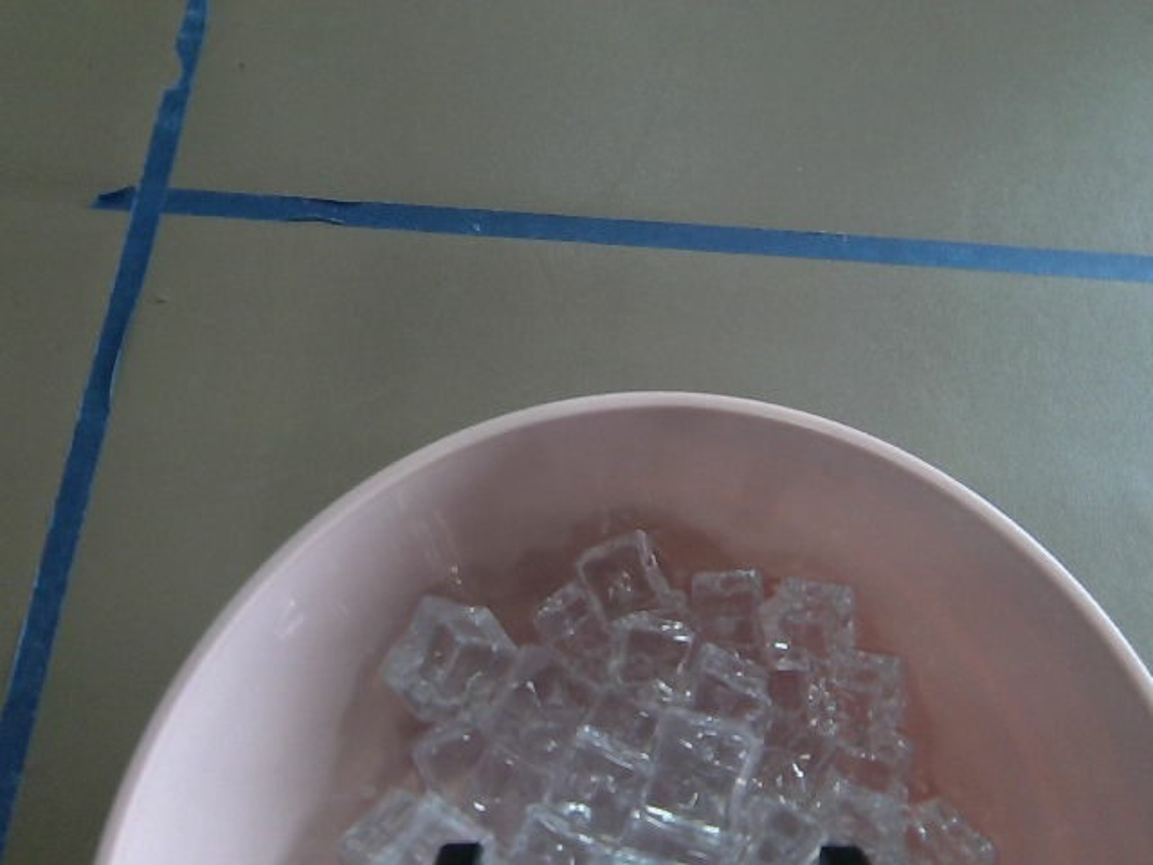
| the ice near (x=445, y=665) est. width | 29 millimetres |
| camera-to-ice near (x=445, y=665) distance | 207 millimetres |
